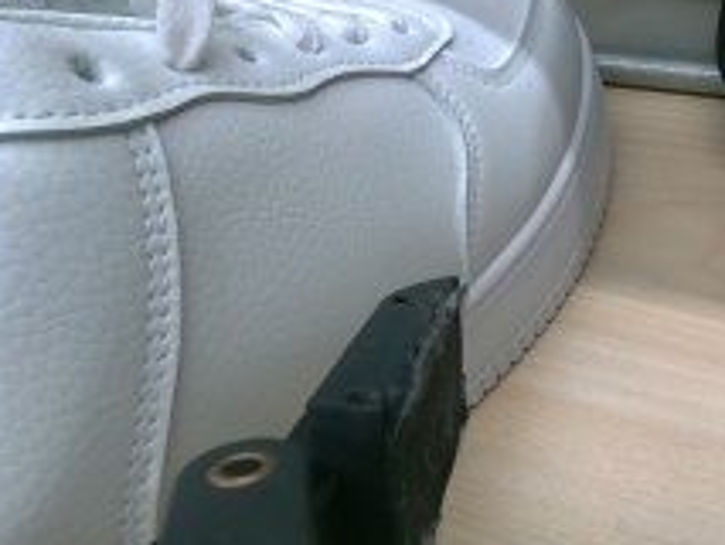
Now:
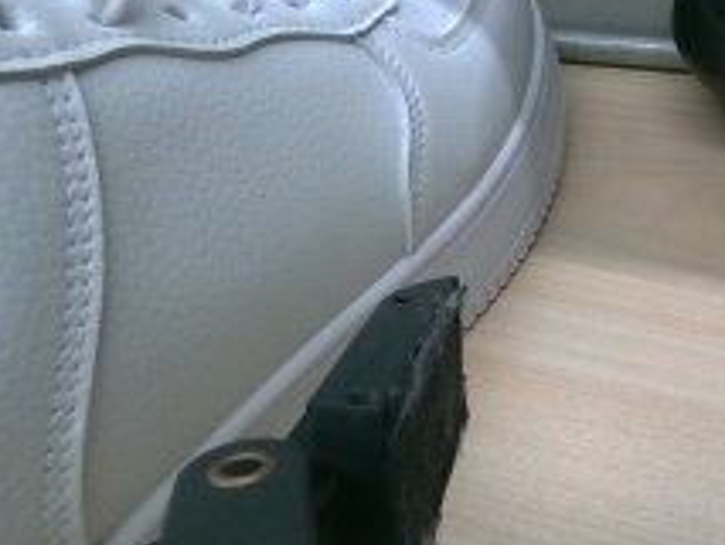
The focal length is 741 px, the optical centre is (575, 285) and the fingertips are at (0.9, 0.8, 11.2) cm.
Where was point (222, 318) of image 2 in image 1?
[289, 363]
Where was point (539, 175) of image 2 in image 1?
[587, 208]
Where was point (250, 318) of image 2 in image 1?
[314, 362]
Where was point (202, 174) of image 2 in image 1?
[272, 220]
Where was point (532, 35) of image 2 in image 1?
[581, 65]
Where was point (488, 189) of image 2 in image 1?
[540, 223]
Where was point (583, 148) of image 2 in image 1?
[628, 176]
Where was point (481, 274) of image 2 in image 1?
[530, 307]
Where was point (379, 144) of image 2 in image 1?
[438, 182]
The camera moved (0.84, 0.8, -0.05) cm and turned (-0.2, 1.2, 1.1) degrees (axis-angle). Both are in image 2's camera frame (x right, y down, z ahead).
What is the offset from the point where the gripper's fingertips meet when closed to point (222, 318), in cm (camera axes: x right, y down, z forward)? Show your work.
In image 1: (289, 363)
Lens distortion: small
With the camera's turn undone = (289, 363) rotated by (0.2, -1.2, -1.1) degrees = (273, 367)
Shift in x = 273 - 222 = 51 px
Pixels from centre = 273 - 575 = -302 px
Depth = (focal length * move right - pixels from centre * move ahead) / shift = (741 * 0.84 - (-302) * (-0.05)) / 51 = (622.44 - 15.1) / 51 = 607.34 / 51 = 11.9 cm
Right of the camera = (x - centre x) * depth / focal length = (222 - 575) * 11.9 / 741 = -5.7 cm
Down from the camera = (y - centre y) * depth / focal length = (318 - 285) * 11.9 / 741 = 0.5 cm
Offset = (right, down, depth) - fingertips = (-5.7, 0.5, 11.9) - (0.9, 0.8, 11.2) = (-6.6, -0.3, 0.7) cm
If I closed now, would that point be between the fingertips? no
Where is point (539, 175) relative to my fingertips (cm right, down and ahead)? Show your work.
In image 1: (587, 208)
Lens distortion: small
With the camera's turn undone = (587, 208) rotated by (0.2, -1.2, -1.1) degrees = (570, 205)
Shift in x = 570 - 539 = 31 px
Pixels from centre = 570 - 575 = -5 px
Depth = (focal length * move right - pixels from centre * move ahead) / shift = (741 * 0.84 - (-5) * (-0.05)) / 31 = (622.44 - 0.25) / 31 = 622.19 / 31 = 20.1 cm
Right of the camera = (x - centre x) * depth / focal length = (539 - 575) * 20.1 / 741 = -1.0 cm
Down from the camera = (y - centre y) * depth / focal length = (175 - 285) * 20.1 / 741 = -3.0 cm
Offset = (right, down, depth) - fingertips = (-1.0, -3.0, 20.1) - (0.9, 0.8, 11.2) = (-1.9, -3.8, 8.9) cm
If I closed now, would that point be between the fingertips? no
